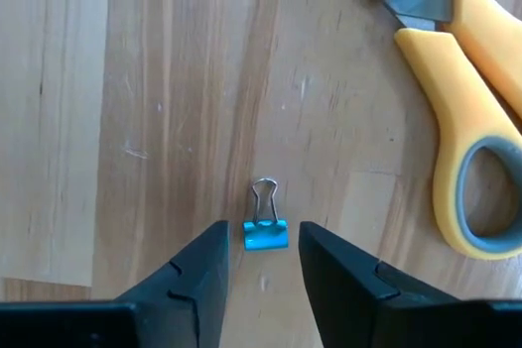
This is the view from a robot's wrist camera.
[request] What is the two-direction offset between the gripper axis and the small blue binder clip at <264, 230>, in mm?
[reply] left by 2 mm, up by 0 mm
